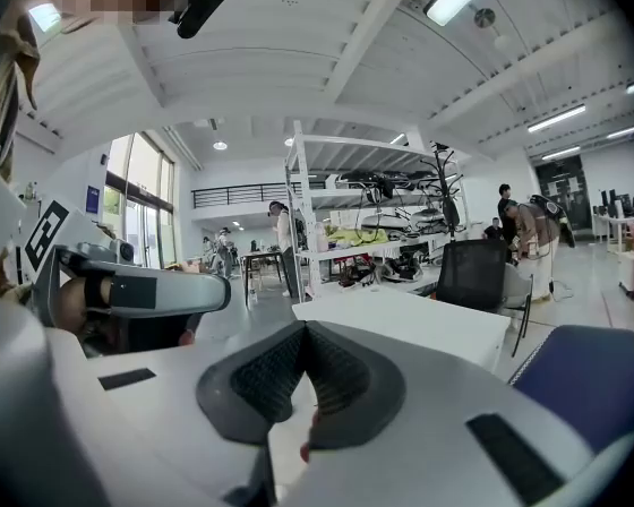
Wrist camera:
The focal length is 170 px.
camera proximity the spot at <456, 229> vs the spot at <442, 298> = The spot at <442, 298>.
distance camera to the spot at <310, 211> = 4 ft.
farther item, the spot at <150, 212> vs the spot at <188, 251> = The spot at <188, 251>.
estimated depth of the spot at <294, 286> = 9 ft.
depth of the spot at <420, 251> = 9 ft.
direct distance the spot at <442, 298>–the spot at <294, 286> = 7 ft.
